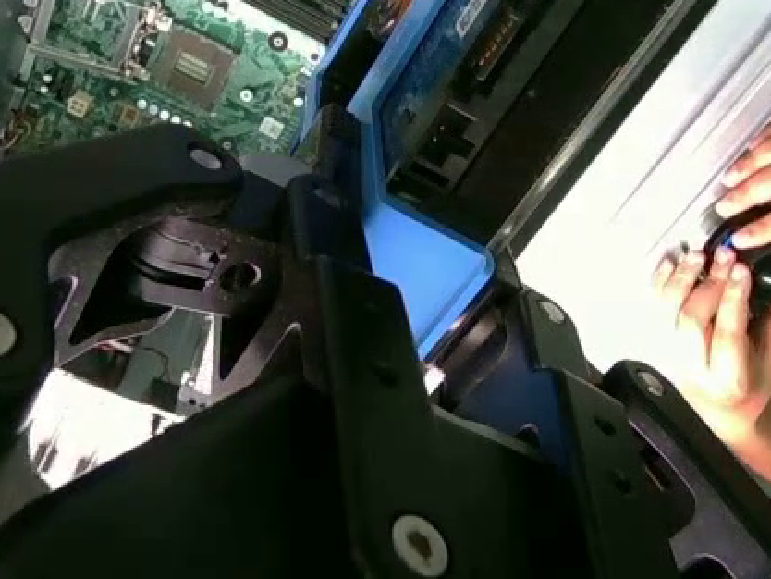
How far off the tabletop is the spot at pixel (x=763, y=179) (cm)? 3.2 cm
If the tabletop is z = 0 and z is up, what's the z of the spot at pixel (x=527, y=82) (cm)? 31.1 cm
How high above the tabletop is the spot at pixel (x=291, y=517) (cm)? 39.1 cm
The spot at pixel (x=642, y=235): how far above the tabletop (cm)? 0.0 cm
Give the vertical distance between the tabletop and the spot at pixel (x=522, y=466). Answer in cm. 37.4 cm
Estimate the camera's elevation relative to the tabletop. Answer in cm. 43.6 cm
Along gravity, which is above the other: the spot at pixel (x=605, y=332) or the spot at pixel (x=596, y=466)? the spot at pixel (x=596, y=466)
